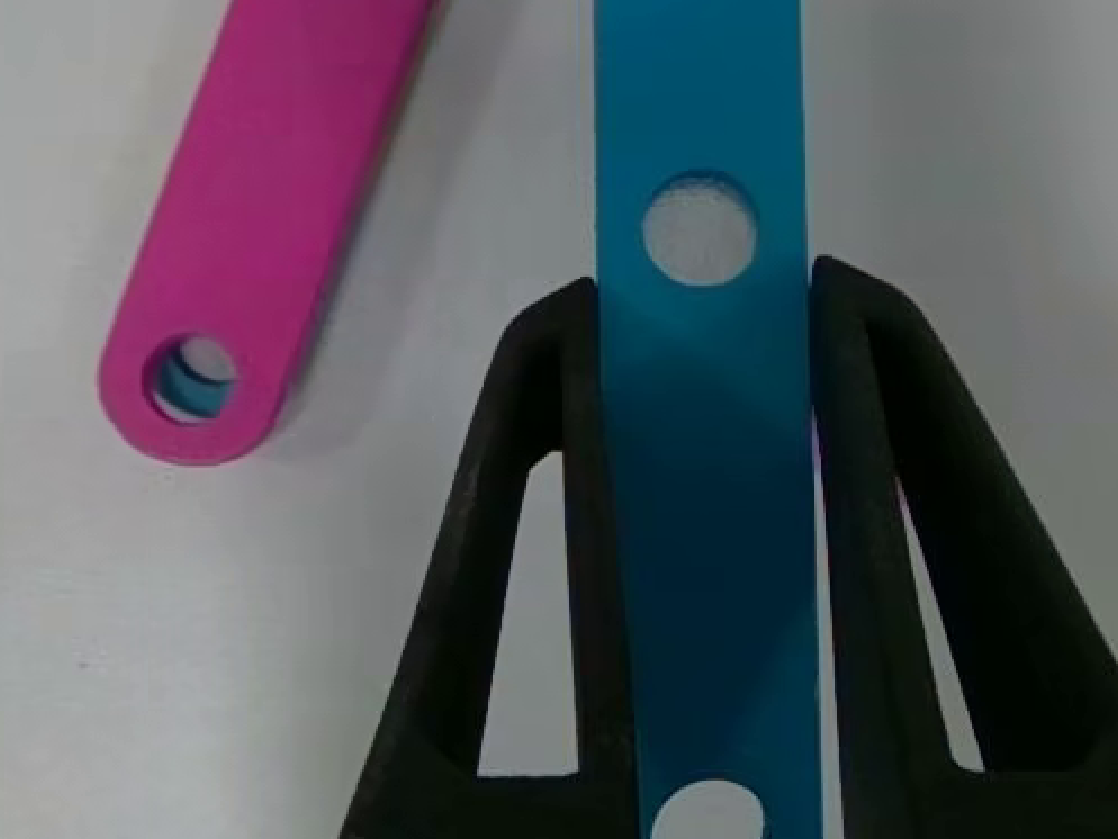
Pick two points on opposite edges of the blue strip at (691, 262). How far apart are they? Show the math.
Physical size ~ 1.9 cm
Endpoints: (596, 265), (810, 260)
Size in pixels = sqrt((810 - 596)**2 + (265 - 260)**2) = 214 px
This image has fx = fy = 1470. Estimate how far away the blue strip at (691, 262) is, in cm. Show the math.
Distance from the camera = focal length * physical size / size in pixels = 1470 * 1.9 / 214 = 13.1 cm
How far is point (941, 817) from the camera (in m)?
0.083
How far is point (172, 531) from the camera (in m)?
0.162
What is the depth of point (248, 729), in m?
0.161
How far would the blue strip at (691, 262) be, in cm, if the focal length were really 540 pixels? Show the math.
Distance from the camera = focal length * physical size / size in pixels = 540 * 1.9 / 214 = 4.8 cm
